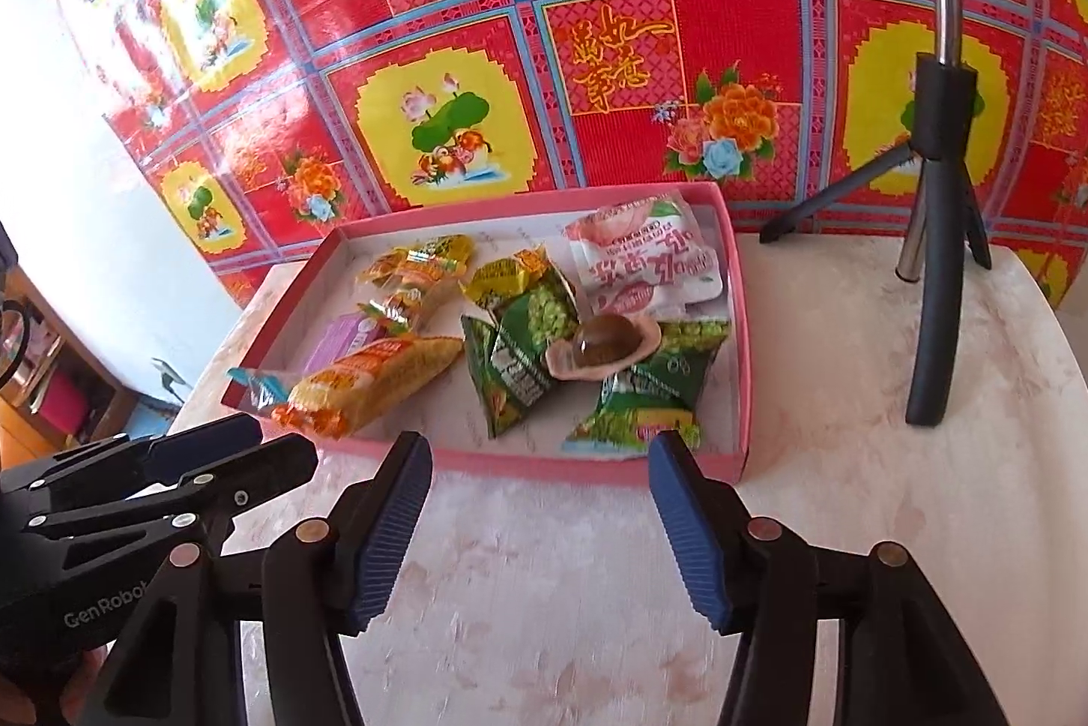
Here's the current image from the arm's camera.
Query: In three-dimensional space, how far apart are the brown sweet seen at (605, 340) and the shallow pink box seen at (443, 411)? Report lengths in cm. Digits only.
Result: 9.4
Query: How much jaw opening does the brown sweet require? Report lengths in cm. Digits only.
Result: 2.7
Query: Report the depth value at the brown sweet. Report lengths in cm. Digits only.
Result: 18.0
